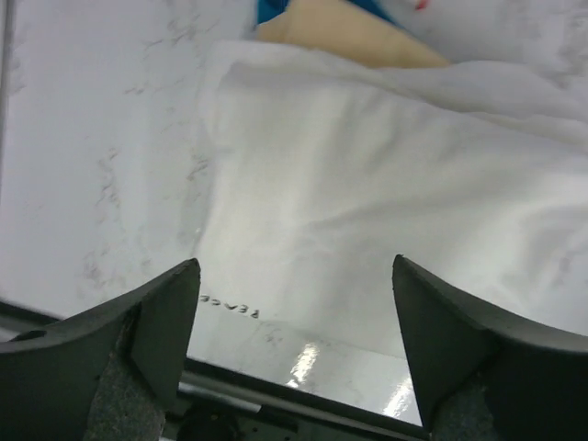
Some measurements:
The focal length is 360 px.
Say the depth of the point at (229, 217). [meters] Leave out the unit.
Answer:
0.24
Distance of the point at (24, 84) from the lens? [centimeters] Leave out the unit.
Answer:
29
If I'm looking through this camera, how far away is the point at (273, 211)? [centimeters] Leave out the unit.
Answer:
24
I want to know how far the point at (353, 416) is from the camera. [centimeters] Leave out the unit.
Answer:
42
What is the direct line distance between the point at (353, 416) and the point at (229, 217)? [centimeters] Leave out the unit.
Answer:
32
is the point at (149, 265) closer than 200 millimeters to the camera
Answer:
no
